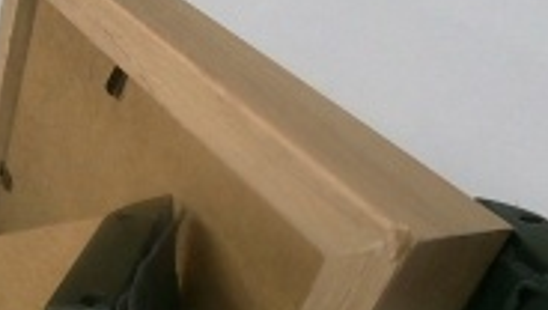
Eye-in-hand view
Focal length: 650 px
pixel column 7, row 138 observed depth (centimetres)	15.4
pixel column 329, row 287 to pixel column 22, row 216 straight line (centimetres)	10.5
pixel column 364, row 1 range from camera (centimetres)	27.4
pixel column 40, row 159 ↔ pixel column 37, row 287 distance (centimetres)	3.3
